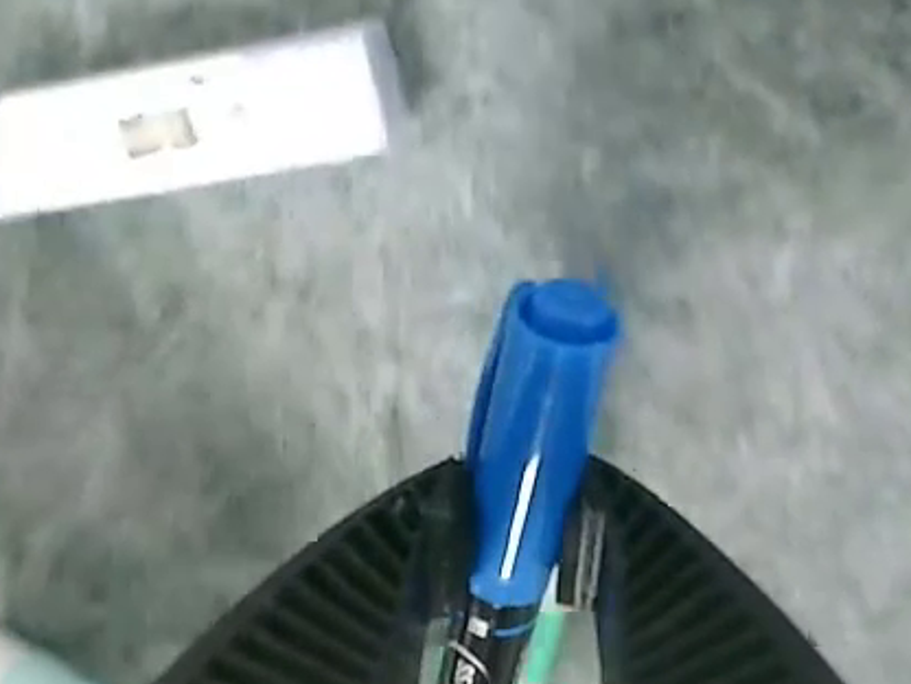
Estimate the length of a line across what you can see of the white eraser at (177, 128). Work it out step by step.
Physical size ≈ 1.7 cm
Endpoints: (165, 63), (188, 186)
Size in the image = √((188 - 165)² + (186 - 63)²) = 125 px
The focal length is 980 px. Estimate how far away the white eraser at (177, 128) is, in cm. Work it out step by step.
Depth = focal length · physical size / size in the image = 980 · 1.7 / 125 = 13.3 cm
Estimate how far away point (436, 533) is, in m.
0.12
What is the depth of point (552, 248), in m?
0.16
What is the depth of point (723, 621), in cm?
10.1
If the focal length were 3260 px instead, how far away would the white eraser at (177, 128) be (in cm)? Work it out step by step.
Depth = focal length · physical size / size in the image = 3260 · 1.7 / 125 = 44.3 cm
